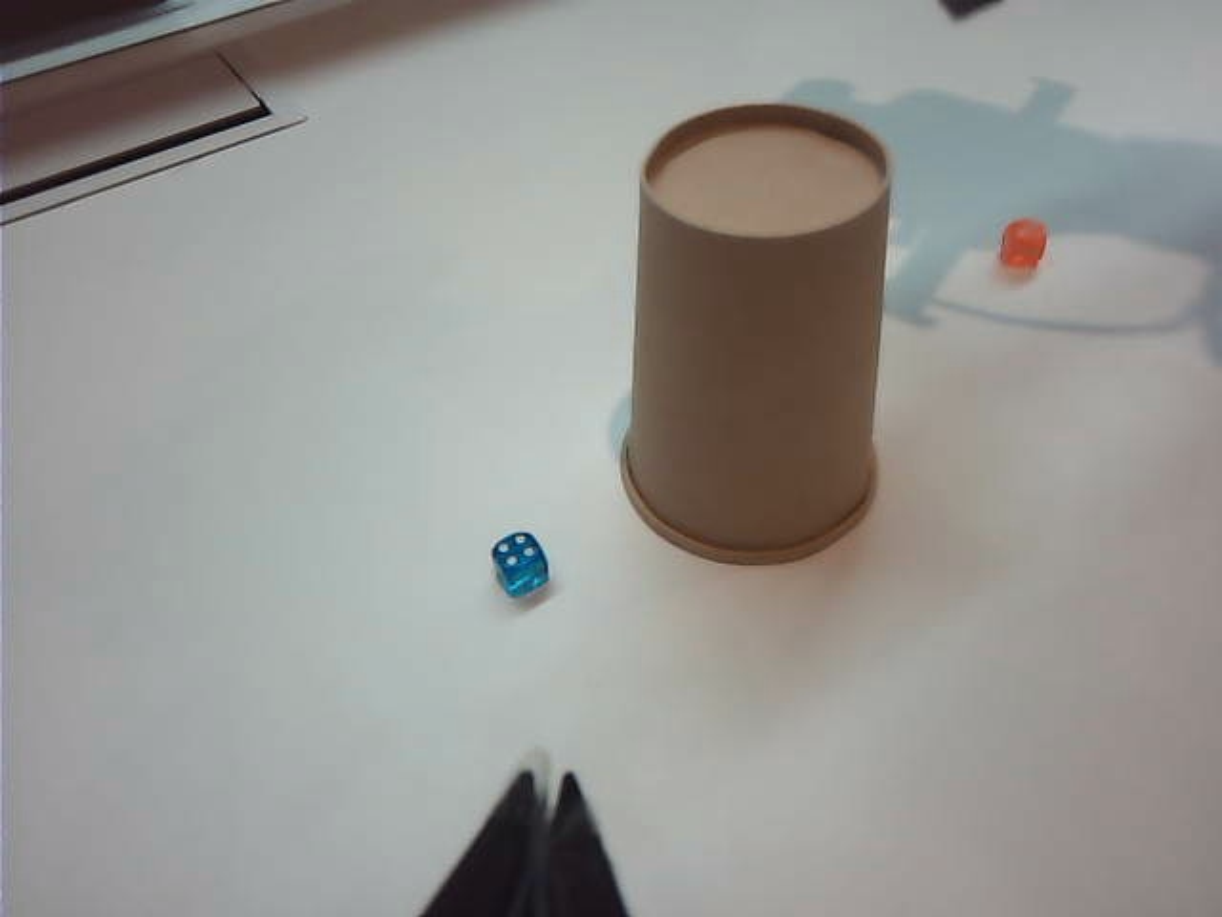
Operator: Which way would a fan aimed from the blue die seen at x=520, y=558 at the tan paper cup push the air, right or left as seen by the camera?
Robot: right
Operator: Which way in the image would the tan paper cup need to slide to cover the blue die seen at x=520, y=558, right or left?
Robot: left
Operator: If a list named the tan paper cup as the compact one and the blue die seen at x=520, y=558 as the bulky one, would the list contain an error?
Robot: yes
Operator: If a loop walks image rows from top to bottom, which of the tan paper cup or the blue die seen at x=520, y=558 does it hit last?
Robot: the blue die
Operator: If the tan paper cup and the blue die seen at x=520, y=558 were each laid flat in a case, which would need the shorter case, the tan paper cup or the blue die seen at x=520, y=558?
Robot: the blue die
